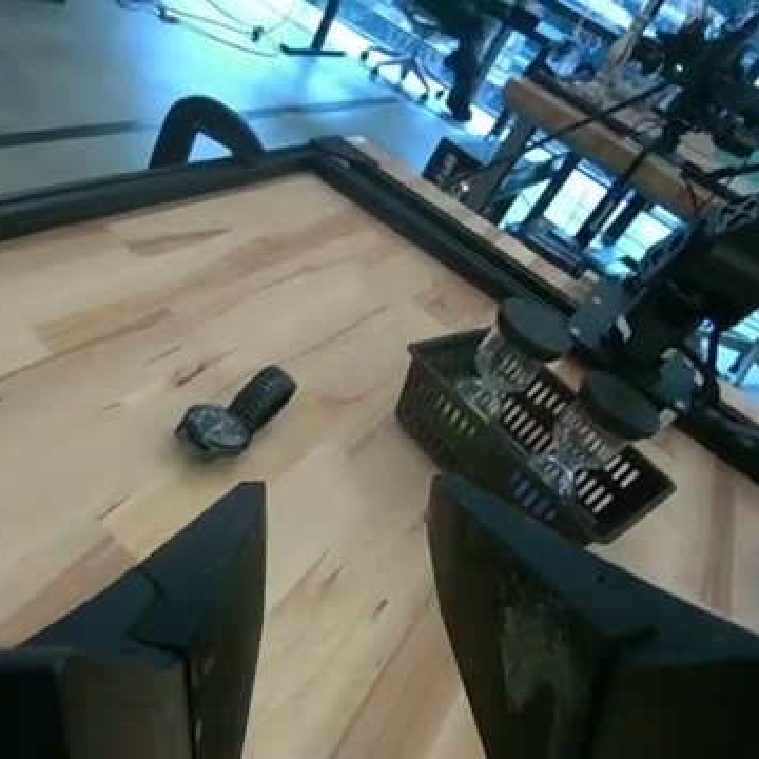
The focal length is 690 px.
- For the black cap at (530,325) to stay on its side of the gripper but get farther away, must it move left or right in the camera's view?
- Right
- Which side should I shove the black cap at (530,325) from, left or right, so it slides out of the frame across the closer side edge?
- Left
